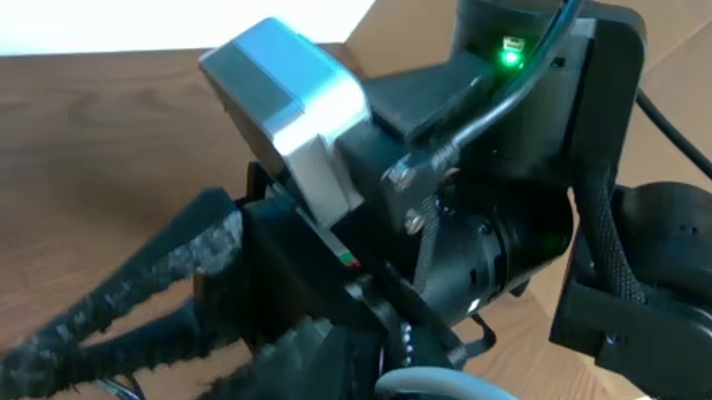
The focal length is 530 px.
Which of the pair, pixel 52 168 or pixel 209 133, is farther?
pixel 209 133

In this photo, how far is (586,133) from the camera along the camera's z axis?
179 mm

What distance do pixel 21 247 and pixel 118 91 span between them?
23.3 centimetres

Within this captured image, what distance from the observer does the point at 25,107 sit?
21.82 inches

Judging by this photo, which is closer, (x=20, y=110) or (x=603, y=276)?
(x=603, y=276)

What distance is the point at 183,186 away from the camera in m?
0.617

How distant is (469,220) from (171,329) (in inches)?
4.47

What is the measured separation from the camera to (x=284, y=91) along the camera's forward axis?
0.114 m

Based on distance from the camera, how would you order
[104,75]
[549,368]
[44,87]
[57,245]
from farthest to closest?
1. [549,368]
2. [104,75]
3. [44,87]
4. [57,245]

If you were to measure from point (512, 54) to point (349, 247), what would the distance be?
0.082 metres

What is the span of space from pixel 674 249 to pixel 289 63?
0.491 ft

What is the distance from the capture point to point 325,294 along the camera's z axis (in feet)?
0.500

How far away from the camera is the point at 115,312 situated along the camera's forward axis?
158 mm

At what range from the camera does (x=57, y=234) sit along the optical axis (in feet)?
1.657

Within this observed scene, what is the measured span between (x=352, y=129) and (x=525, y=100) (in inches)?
3.24

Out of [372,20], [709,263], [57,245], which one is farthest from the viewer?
[372,20]

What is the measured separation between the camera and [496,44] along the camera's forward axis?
16.9 cm

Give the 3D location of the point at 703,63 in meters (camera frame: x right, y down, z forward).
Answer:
(0.463, -0.182, 0.664)

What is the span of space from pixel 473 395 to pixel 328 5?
0.891 m

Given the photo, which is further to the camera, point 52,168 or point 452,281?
point 52,168

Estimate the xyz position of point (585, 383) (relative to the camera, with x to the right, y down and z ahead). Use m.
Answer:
(0.381, 0.303, 0.866)

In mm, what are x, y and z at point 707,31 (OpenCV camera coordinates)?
(463, -221, 650)

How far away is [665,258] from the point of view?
17.8 centimetres
